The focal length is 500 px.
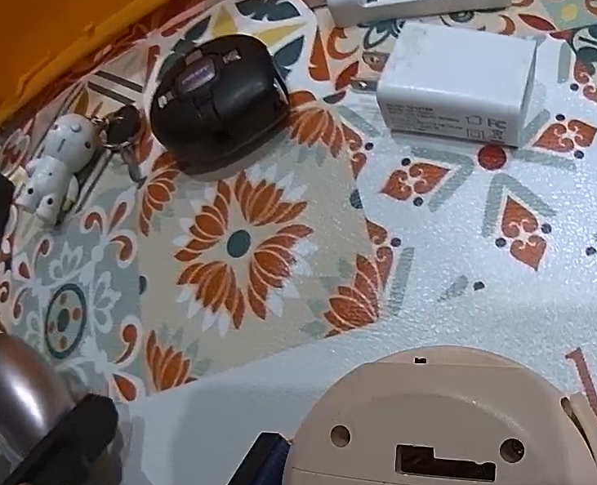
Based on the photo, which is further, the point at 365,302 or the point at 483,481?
the point at 365,302

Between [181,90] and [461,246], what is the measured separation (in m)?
0.120

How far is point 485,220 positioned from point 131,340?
13.5 centimetres

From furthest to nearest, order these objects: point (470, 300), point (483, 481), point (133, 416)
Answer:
1. point (133, 416)
2. point (470, 300)
3. point (483, 481)

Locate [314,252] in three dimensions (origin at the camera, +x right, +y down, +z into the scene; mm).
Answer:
(5, 3, 166)

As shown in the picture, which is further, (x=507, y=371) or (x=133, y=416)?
(x=133, y=416)

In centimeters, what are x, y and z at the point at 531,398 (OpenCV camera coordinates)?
(4.0, 2.7, 7.9)

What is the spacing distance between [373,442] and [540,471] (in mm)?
31

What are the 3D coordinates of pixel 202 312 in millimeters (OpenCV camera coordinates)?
(-35, 23, 175)

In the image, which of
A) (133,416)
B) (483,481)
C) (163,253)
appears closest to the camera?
(483,481)

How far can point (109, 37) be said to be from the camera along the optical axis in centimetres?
25.8

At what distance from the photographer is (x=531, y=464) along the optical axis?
0.072 meters

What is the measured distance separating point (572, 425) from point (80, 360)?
183 mm

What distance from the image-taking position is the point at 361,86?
0.188 meters

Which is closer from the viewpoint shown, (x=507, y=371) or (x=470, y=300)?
(x=507, y=371)

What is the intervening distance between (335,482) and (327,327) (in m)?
0.070

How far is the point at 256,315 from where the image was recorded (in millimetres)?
166

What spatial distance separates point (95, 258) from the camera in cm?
20.9

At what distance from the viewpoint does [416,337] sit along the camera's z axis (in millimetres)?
143

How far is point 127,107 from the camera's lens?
9.06 inches

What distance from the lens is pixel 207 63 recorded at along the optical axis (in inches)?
7.35

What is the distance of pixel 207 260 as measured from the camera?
18.3 cm

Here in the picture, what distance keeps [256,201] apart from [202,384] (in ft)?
0.220
